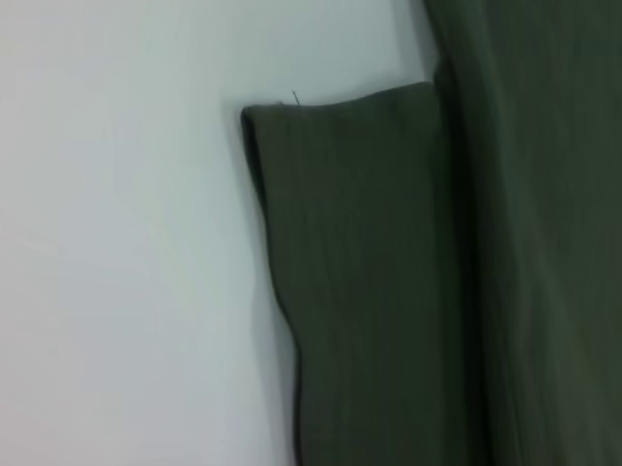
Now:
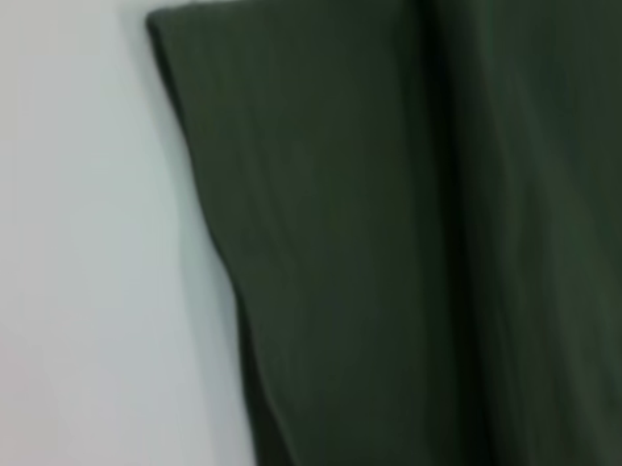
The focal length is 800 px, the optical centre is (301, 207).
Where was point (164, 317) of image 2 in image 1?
[238, 364]
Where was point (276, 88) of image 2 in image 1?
[338, 183]
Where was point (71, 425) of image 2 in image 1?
[159, 448]
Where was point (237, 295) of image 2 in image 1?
[297, 353]
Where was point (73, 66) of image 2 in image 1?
[183, 143]
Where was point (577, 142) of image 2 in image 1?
[570, 262]
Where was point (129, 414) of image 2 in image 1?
[206, 444]
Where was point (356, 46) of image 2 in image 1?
[401, 157]
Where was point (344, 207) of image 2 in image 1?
[386, 289]
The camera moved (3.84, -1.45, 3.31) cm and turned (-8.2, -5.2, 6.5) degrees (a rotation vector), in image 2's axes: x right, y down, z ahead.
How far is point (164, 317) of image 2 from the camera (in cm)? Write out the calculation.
Same point in image 1: (238, 364)
Lens distortion: small
With the camera's turn undone = (238, 364) rotated by (8.2, 5.2, -6.5) degrees = (323, 249)
Shift in x = 323 - 164 = 159 px
Pixels from centre = 323 - 301 = 22 px
Depth = (focal length * move right - pixels from centre * move ahead) / shift = (800 * 3.84 - 22 * 3.31) / 159 = (3072 - 72.82) / 159 = 2999.18 / 159 = 18.9 cm
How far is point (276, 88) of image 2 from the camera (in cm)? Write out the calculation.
Same point in image 1: (338, 183)
Lens distortion: small
With the camera's turn undone = (338, 183) rotated by (8.2, 5.2, -6.5) degrees = (403, 58)
Shift in x = 403 - 276 = 127 px
Pixels from centre = 403 - 301 = 102 px
Depth = (focal length * move right - pixels from centre * move ahead) / shift = (800 * 3.84 - 102 * 3.31) / 127 = (3072 - 337.62) / 127 = 2734.38 / 127 = 21.5 cm
